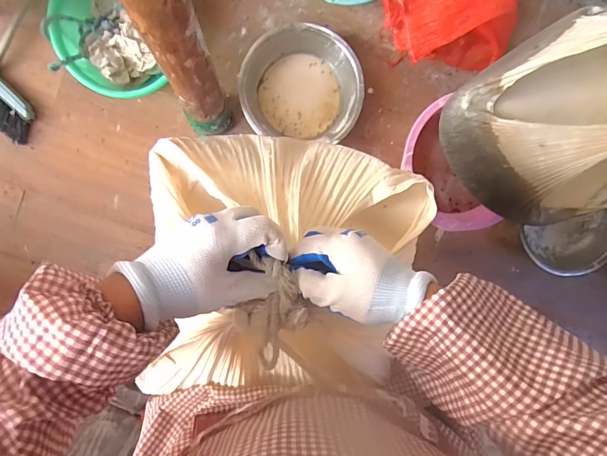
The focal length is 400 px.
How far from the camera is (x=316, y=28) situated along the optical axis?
3.579ft

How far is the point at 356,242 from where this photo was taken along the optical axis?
34.2cm

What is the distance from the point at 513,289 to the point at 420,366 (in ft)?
4.131

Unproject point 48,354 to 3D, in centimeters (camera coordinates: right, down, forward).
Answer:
(-16.0, 7.9, 25.1)

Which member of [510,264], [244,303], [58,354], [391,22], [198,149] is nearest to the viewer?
[58,354]

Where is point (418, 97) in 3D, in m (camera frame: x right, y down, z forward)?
(0.354, -0.402, 1.234)

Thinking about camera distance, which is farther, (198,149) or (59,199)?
(59,199)

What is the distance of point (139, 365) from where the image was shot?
27.9 cm

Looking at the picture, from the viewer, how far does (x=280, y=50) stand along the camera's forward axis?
1.166m

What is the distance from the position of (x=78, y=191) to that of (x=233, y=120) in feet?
1.657

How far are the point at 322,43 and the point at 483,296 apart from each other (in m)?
1.008

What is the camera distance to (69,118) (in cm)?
116.1

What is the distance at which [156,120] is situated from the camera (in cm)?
117.4

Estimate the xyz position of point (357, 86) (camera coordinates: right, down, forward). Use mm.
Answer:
(154, -405, 1147)

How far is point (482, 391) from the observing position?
11.15 inches

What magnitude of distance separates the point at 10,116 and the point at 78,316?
114.3 cm

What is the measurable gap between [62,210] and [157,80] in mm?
475

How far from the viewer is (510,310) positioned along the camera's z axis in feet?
1.073

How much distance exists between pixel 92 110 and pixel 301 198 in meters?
0.980

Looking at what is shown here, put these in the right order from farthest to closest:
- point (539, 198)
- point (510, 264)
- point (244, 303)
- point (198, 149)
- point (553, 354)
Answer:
point (510, 264), point (539, 198), point (198, 149), point (244, 303), point (553, 354)

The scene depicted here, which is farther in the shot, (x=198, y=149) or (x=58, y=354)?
(x=198, y=149)

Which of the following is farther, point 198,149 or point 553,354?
point 198,149

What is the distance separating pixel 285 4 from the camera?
118.7 cm
